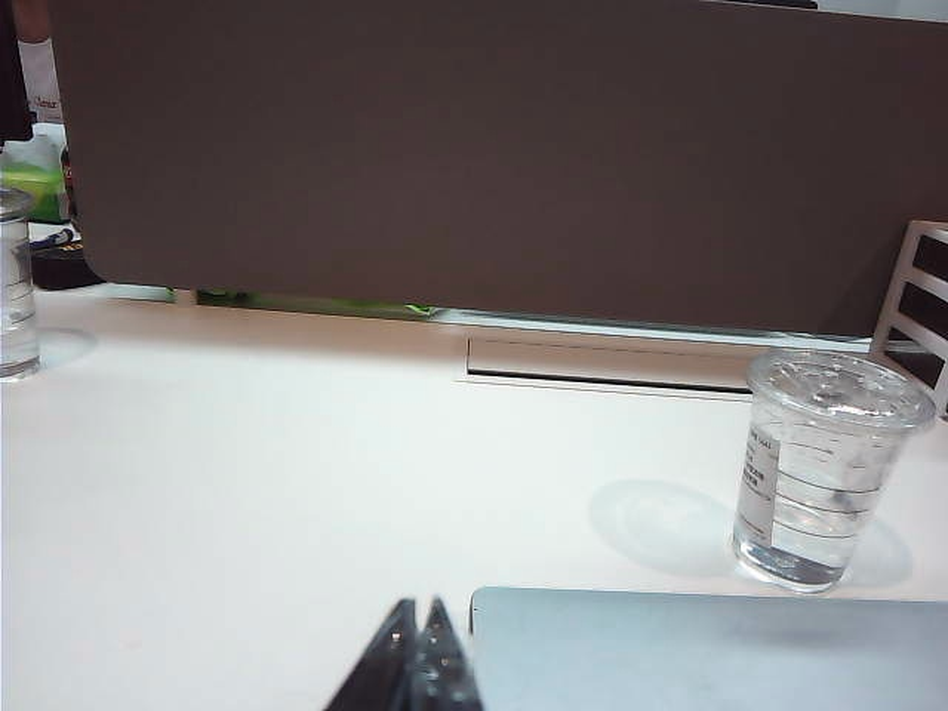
Query: Along whichever side is longest, how long is the cup at (x=834, y=415)?
Result: Approx. 13.8 centimetres.
